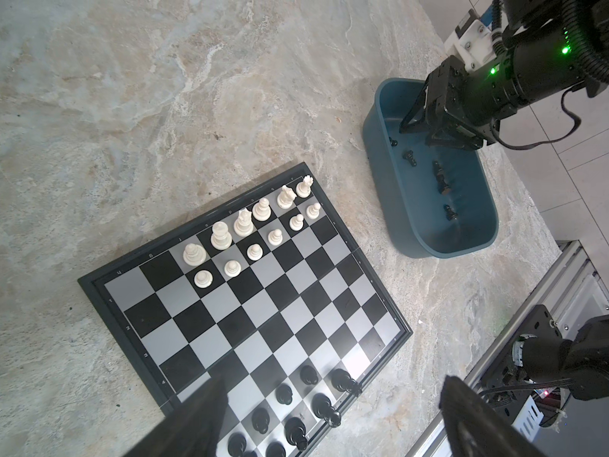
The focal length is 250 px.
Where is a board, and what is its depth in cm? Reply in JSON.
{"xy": [306, 308], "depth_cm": 28.7}
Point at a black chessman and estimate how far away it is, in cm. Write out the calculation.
Position in the image: (342, 381)
Endpoints: (332, 371), (357, 396)
Apparent size = sqrt((357 - 332)^2 + (396 - 371)^2) = 35 px
True size: about 3.8 cm
Depth = focal length * true size / apparent size = 250 * 3.8 / 35 = 27.1 cm
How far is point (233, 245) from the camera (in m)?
0.273
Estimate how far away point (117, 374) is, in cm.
23.1
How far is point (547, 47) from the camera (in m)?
0.225
